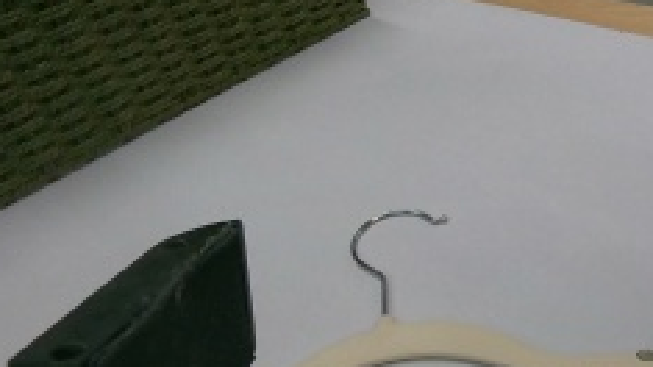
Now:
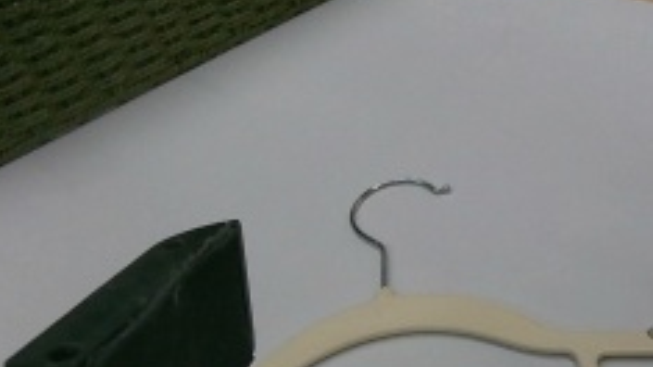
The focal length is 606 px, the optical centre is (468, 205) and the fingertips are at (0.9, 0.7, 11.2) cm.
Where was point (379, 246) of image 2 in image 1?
[380, 275]
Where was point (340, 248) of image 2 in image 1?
[342, 278]
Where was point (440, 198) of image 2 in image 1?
[438, 229]
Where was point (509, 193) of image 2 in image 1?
[505, 222]
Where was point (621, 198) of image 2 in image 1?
[611, 226]
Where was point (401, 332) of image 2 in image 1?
[401, 358]
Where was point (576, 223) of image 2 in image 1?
[569, 251]
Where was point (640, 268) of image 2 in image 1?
[630, 293]
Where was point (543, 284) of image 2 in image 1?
[537, 310]
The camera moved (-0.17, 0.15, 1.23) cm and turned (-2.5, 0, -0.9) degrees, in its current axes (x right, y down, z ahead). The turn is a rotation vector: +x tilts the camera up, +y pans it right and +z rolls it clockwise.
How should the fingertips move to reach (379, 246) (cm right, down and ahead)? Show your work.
In image 1: (380, 275)
Lens distortion: small
Without the rotation = (380, 275) rotated by (2.5, 0, 0.9) degrees = (379, 247)
Disparity in y = 247 − 246 = 1 px, too small to triangulate
Estimated depth ≈ 28.7 cm
Right of the camera = (x − centre x) × depth / focal length = (379 − 468) × 28.7 / 606 = -4.2 cm
Down from the camera = (y − centre y) × depth / focal length = (246 − 205) × 28.7 / 606 = 1.9 cm
Offset = (right, down, depth) − fingertips = (-4.2, 1.9, 28.7) − (0.9, 0.7, 11.2) = (-5.1, 1.2, 17.5) cm
If I closed now, would that point be between the fingertips? no
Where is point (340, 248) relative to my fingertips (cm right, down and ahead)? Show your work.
In image 1: (342, 278)
Lens distortion: small
Without the rotation = (342, 278) rotated by (2.5, 0, 0.9) degrees = (342, 249)
Disparity in x = 342 − 340 = 2 px, too small to triangulate
Estimated depth ≈ 29.1 cm
Right of the camera = (x − centre x) × depth / focal length = (340 − 468) × 29.1 / 606 = -6.1 cm
Down from the camera = (y − centre y) × depth / focal length = (248 − 205) × 29.1 / 606 = 2.1 cm
Offset = (right, down, depth) − fingertips = (-6.1, 2.1, 29.1) − (0.9, 0.7, 11.2) = (-7.0, 1.4, 17.9) cm
If I closed now, would that point be between the fingertips? no
